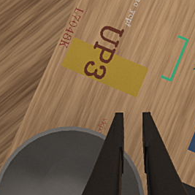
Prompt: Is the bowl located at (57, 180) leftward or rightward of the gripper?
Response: Left

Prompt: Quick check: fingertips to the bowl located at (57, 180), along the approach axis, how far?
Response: Approx. 2 cm

